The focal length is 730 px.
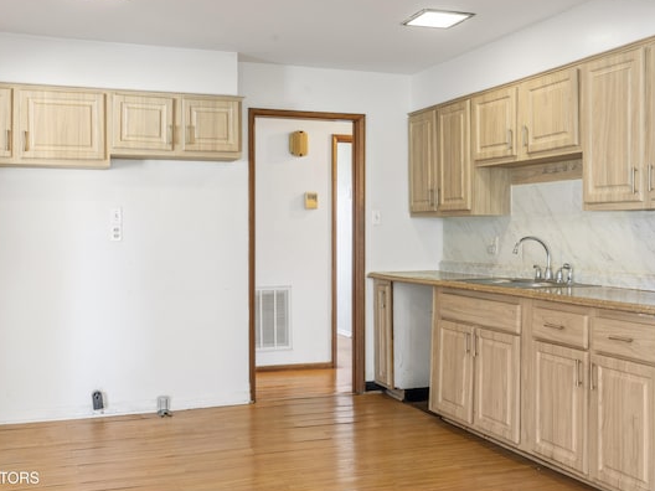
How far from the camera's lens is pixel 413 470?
3.70 m

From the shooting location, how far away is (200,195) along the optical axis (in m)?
4.97

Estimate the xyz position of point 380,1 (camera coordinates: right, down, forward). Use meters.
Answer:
(0.27, -1.27, 3.80)

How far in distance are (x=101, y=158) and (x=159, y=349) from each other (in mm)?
1320

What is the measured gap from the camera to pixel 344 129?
6654mm

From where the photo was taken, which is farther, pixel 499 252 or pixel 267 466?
pixel 499 252

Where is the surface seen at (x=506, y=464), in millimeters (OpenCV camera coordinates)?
(924, 1129, 3801)

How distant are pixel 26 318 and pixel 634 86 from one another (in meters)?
3.74

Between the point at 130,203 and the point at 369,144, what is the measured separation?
1812 millimetres

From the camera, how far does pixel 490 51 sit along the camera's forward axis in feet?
15.2

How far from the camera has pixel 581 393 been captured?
3371 mm

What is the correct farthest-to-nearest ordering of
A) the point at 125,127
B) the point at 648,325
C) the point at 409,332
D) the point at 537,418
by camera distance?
1. the point at 409,332
2. the point at 125,127
3. the point at 537,418
4. the point at 648,325

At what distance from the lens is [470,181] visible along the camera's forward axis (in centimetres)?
481

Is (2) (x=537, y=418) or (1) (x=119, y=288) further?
(1) (x=119, y=288)

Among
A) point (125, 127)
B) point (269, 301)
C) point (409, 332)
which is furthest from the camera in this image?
point (269, 301)

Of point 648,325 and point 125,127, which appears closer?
point 648,325

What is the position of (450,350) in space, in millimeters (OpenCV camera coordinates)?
(751, 638, 4476)

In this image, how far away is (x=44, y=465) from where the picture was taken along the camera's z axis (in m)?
3.77

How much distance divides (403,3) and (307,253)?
119 inches

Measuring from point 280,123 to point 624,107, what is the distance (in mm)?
3396

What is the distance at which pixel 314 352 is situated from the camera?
6514mm

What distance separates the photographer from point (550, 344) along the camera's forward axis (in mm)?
3583

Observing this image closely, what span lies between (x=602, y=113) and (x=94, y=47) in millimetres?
3037
